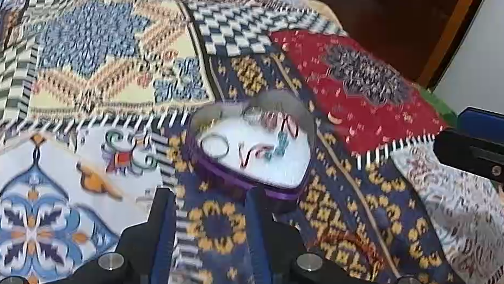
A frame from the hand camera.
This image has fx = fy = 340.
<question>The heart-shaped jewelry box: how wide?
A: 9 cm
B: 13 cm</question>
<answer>A: 9 cm</answer>
